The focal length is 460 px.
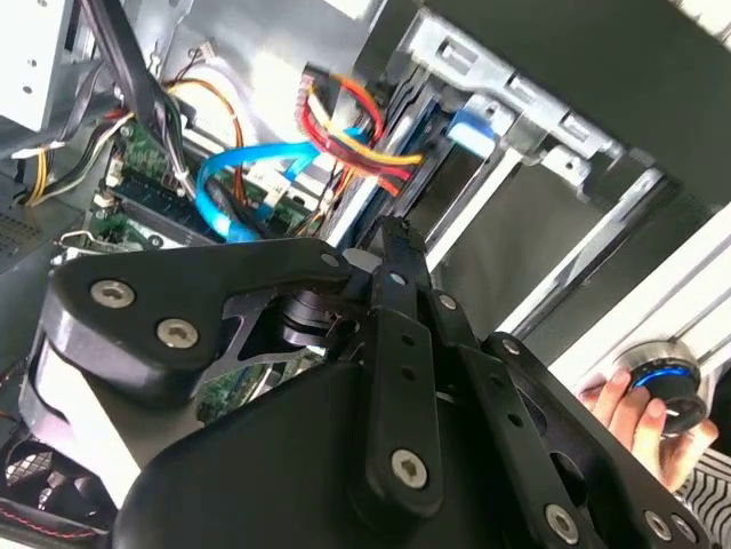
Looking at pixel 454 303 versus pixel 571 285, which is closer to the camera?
pixel 454 303

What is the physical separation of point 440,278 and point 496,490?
261 mm

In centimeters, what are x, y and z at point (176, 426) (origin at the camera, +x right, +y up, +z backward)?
(-2.8, -2.3, -6.8)

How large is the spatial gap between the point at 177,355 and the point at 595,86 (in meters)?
0.136

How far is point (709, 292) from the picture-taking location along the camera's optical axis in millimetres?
370

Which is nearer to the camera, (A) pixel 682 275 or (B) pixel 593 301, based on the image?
(B) pixel 593 301

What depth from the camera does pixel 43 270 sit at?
1.069 feet

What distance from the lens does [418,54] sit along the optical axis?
13.7 centimetres

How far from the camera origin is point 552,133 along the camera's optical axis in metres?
0.162

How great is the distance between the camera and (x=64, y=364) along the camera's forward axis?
66 millimetres

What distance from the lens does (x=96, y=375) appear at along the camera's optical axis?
66 millimetres

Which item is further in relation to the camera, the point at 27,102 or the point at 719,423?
the point at 719,423

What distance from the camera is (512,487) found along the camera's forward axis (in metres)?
0.069

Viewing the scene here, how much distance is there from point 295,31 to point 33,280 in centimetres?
25.1

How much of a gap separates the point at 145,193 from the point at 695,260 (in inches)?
16.47

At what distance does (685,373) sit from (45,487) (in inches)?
20.01

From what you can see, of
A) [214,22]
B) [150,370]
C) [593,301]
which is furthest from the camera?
[214,22]

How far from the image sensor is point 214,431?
0.204 ft

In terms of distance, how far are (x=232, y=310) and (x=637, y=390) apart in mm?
401

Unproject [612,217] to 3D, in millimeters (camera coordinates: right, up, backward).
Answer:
(89, 20, -161)

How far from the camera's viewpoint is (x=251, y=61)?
11.61 inches

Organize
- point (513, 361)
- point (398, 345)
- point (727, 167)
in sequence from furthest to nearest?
point (727, 167)
point (513, 361)
point (398, 345)

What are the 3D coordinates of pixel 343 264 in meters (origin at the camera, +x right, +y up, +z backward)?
(-0.005, 0.002, -0.117)
